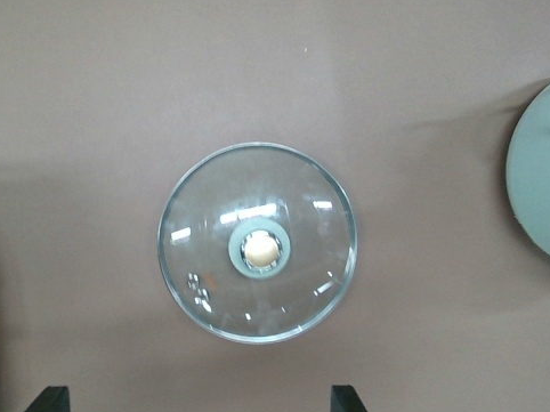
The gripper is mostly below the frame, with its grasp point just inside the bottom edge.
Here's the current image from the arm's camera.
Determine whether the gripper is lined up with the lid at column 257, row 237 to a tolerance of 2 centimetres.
no

